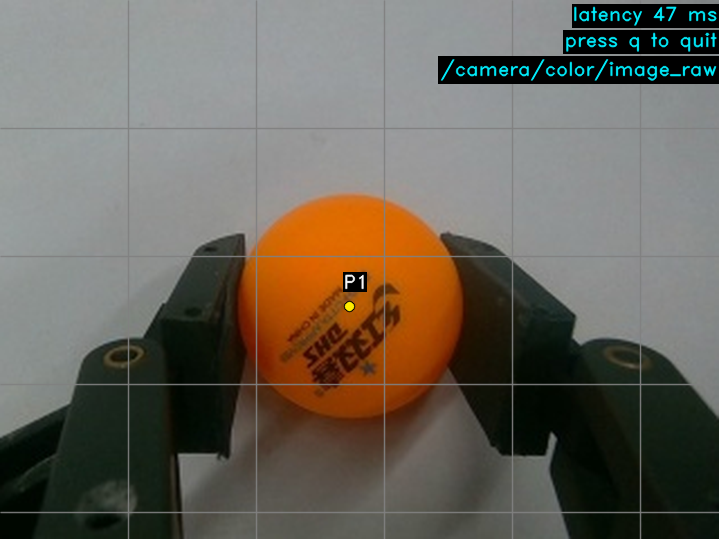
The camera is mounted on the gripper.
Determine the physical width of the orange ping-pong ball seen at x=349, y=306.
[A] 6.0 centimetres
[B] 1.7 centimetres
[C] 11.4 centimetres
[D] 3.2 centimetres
D

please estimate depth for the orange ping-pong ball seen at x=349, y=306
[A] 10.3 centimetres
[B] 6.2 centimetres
B

